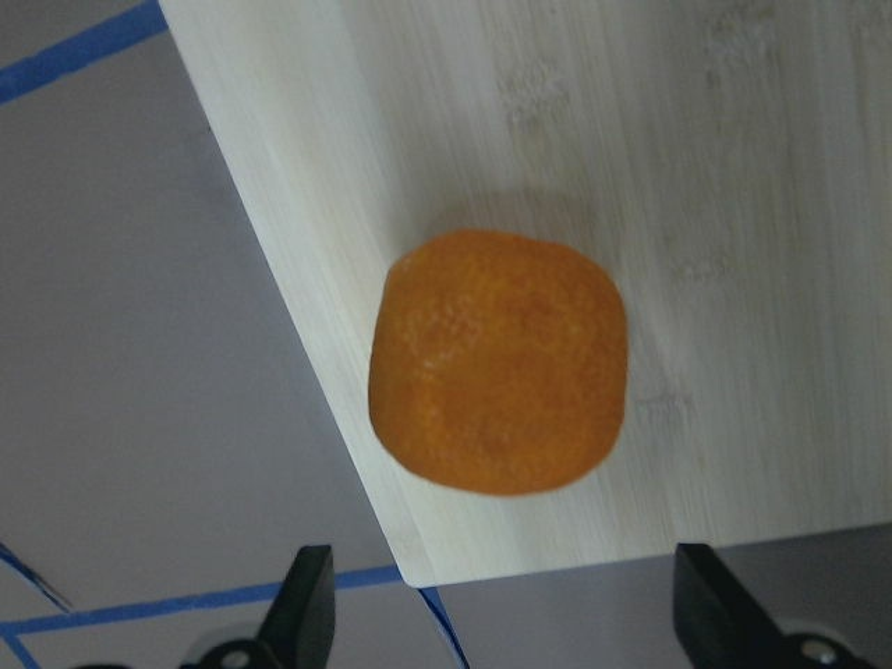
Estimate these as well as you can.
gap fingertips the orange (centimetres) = 5.2
